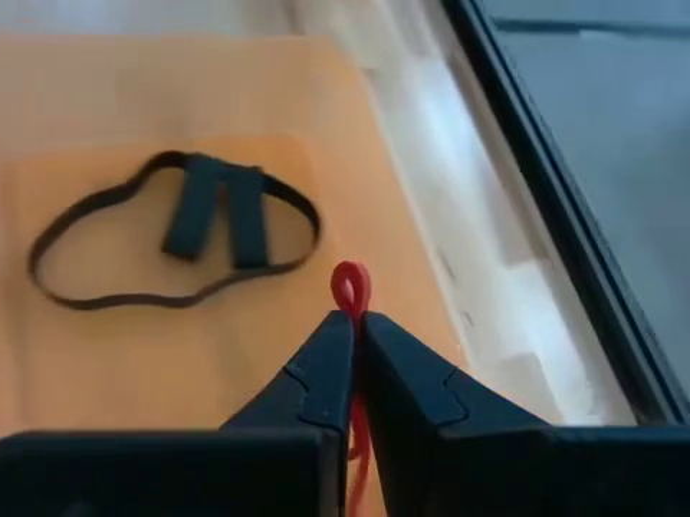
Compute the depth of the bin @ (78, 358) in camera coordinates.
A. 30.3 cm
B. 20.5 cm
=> B. 20.5 cm
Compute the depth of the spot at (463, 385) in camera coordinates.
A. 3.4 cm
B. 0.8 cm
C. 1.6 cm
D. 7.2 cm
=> D. 7.2 cm
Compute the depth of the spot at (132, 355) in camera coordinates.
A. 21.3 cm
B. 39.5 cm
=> A. 21.3 cm
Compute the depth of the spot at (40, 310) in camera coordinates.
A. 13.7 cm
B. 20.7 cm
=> B. 20.7 cm
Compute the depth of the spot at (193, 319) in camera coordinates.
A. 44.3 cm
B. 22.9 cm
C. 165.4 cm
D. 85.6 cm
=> B. 22.9 cm
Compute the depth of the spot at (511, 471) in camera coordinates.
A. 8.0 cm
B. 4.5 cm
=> B. 4.5 cm
